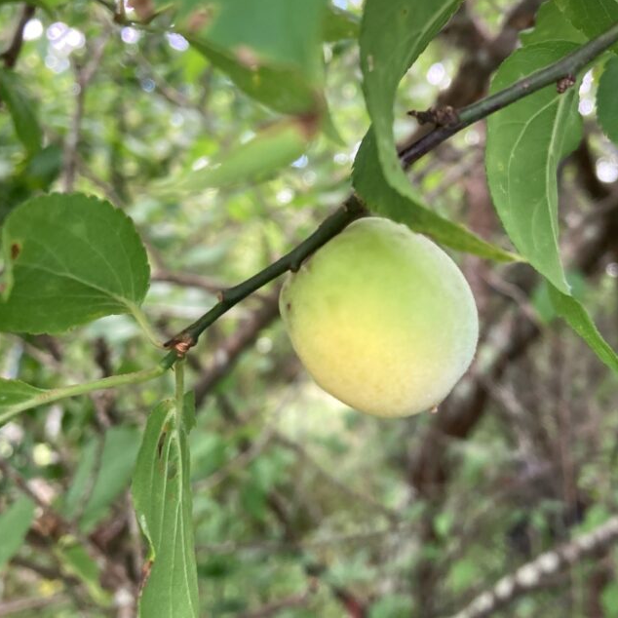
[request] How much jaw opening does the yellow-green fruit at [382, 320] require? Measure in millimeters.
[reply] 34 millimeters.
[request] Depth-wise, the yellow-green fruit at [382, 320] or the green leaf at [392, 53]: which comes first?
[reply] The green leaf.
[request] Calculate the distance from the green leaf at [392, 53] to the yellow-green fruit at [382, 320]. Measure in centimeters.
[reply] 5.8 centimeters.
